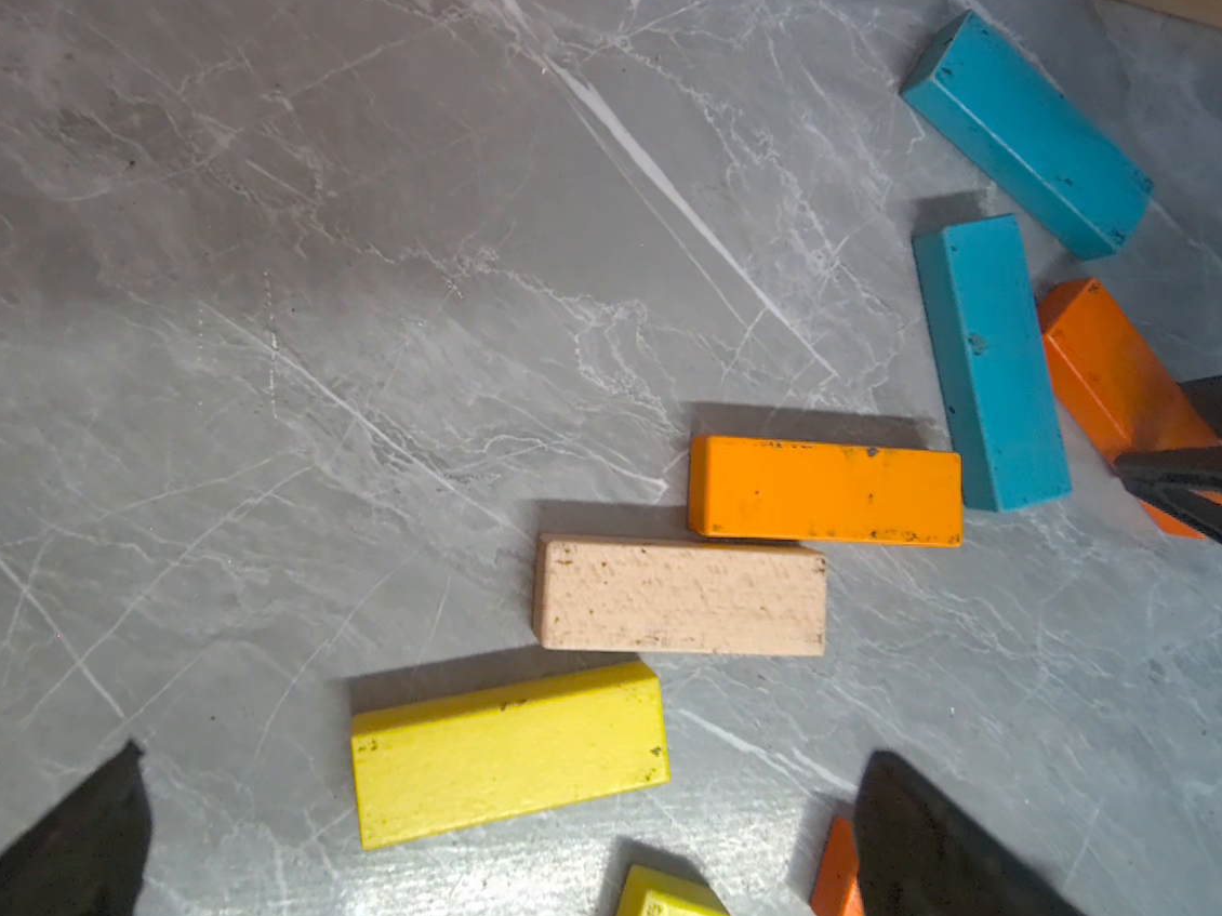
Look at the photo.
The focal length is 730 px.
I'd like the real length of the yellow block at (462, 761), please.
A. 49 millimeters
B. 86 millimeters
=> B
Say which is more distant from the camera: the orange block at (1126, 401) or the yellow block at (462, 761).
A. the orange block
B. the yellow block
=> A
